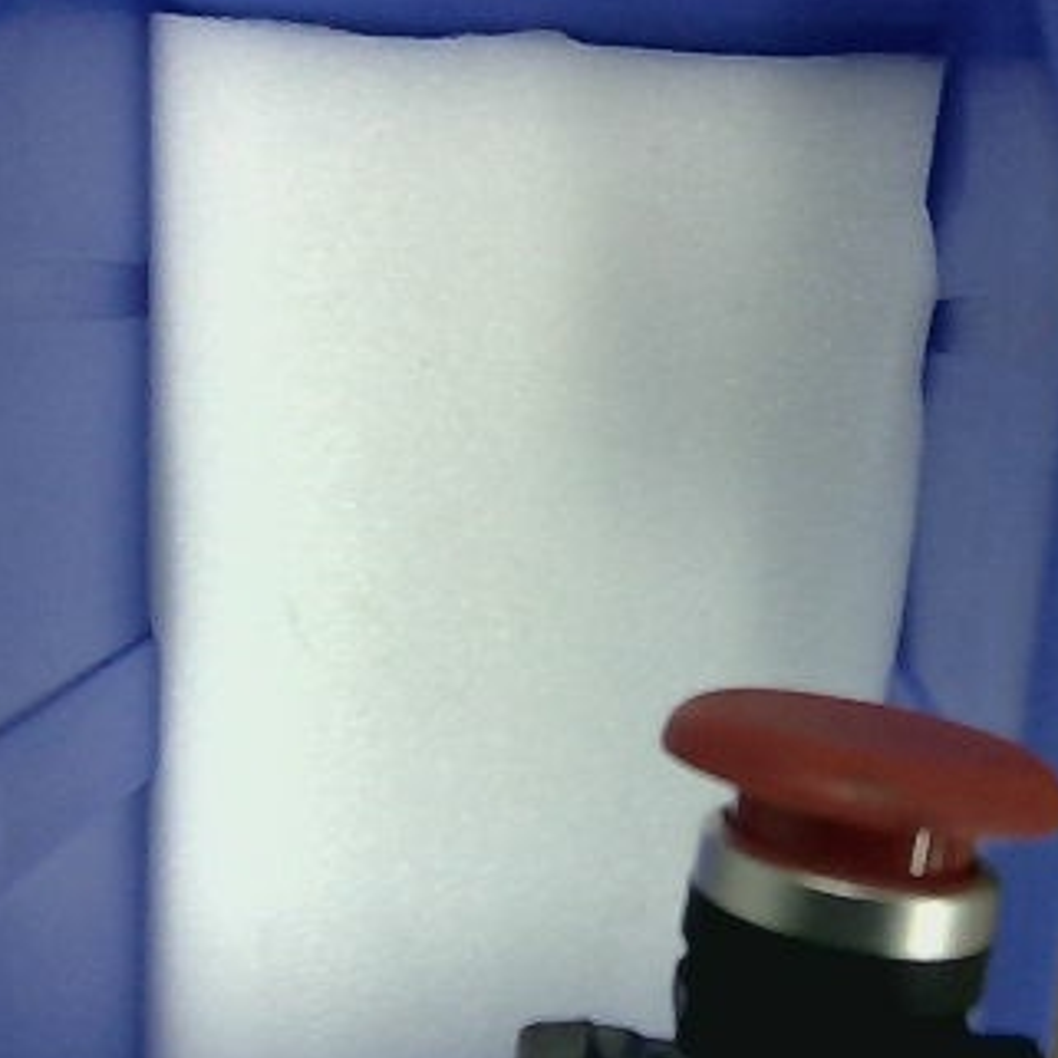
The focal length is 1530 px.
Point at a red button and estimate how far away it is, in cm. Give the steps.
Pixel: (858, 792)
Edges: (667, 746), (1046, 835)
Apparent size = √((1046 - 667)² + (835 - 746)²) = 389 px
Real size ≈ 3.9 cm
Depth = focal length × real size / apparent size = 1530 × 3.9 / 389 = 15.3 cm
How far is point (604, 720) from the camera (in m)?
0.342
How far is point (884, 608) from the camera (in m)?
0.338
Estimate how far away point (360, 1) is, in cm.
30.9
